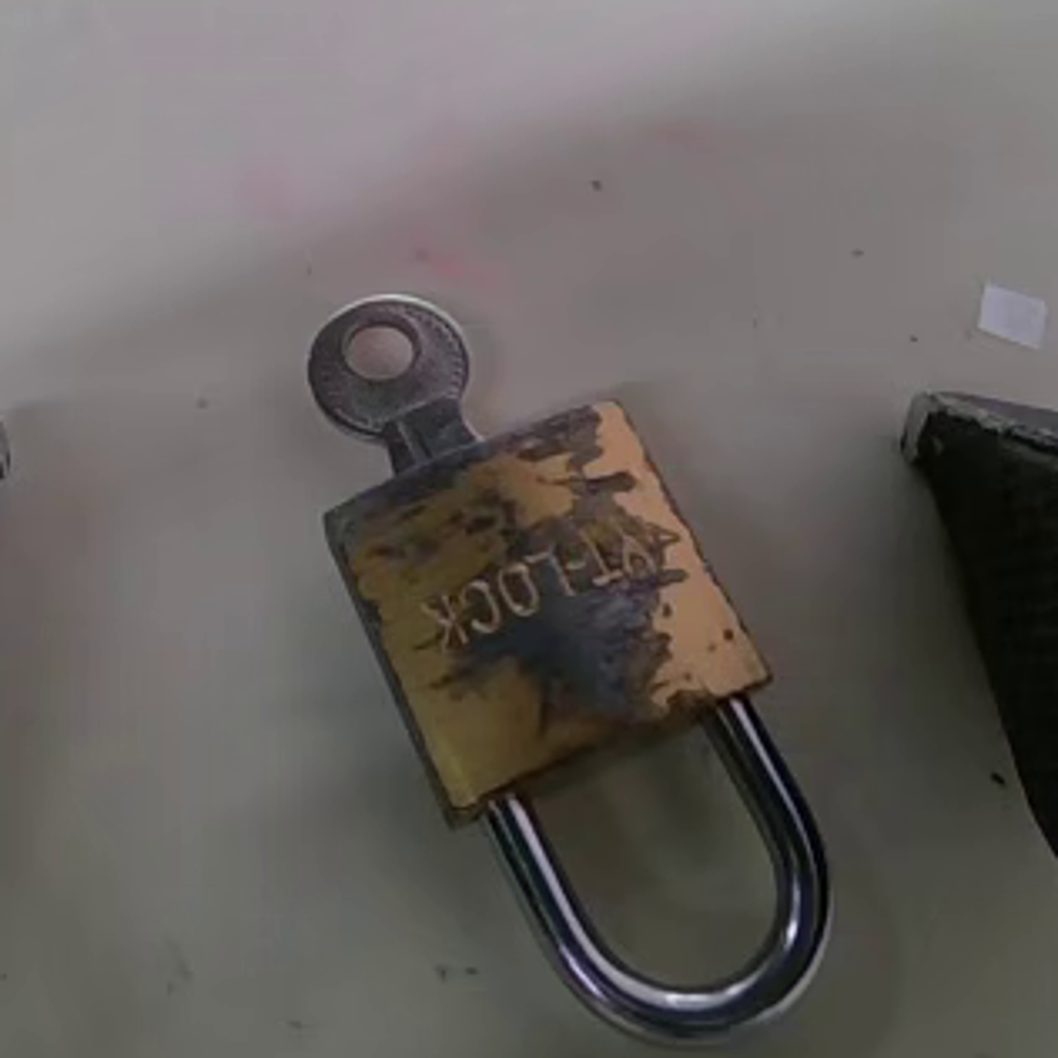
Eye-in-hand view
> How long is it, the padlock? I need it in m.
approximately 0.057 m
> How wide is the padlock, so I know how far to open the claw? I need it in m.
approximately 0.022 m
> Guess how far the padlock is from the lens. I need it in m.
approximately 0.087 m
